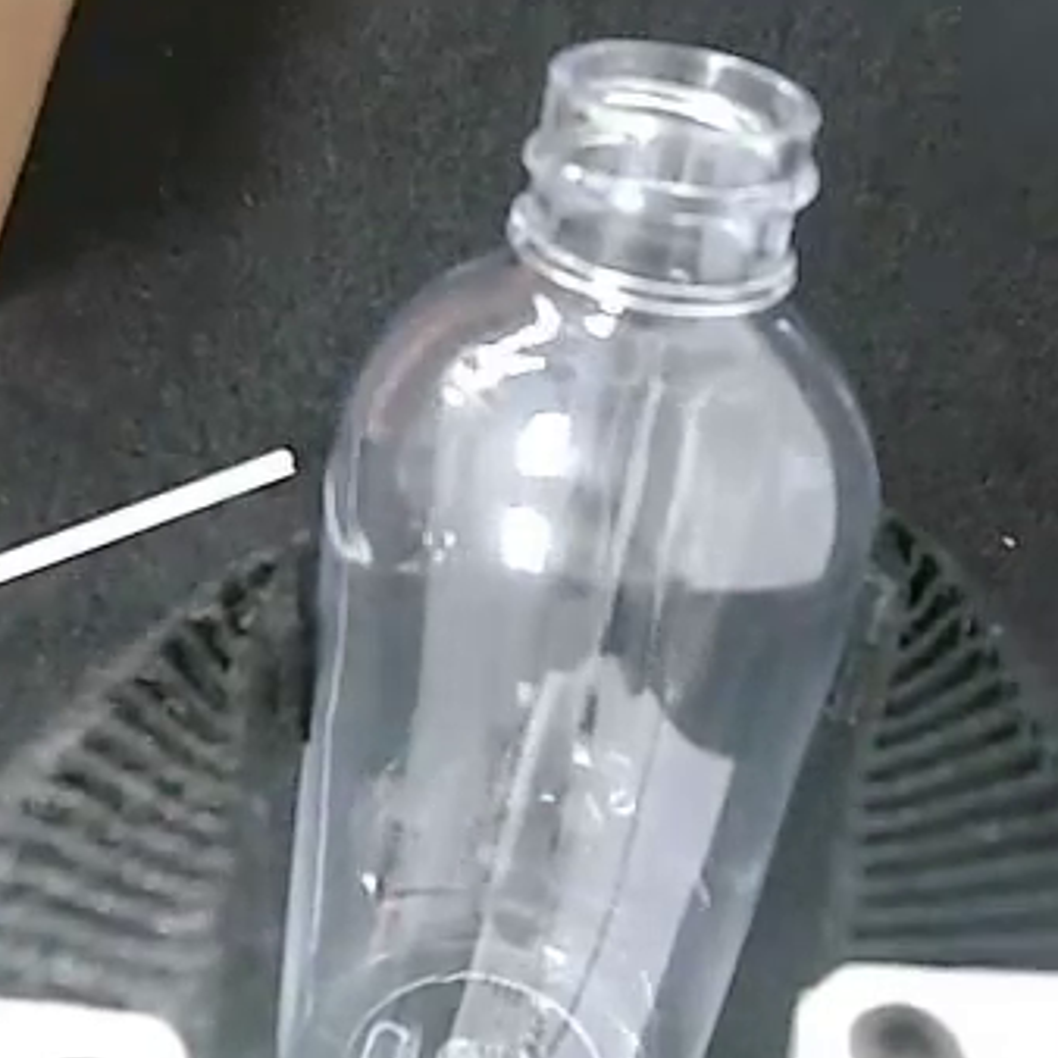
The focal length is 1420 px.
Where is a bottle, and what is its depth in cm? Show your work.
Position in the image: (605, 483)
Opposite edges: (322, 587), (846, 631)
Span in the image = √((846 - 322)² + (631 - 587)²) = 526 px
Real span ≈ 4.4 cm
Distance = focal length · real span / span in the image = 1420 · 4.4 / 526 = 11.9 cm
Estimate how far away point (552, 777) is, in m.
0.12
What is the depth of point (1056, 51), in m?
0.19
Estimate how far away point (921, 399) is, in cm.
19.3
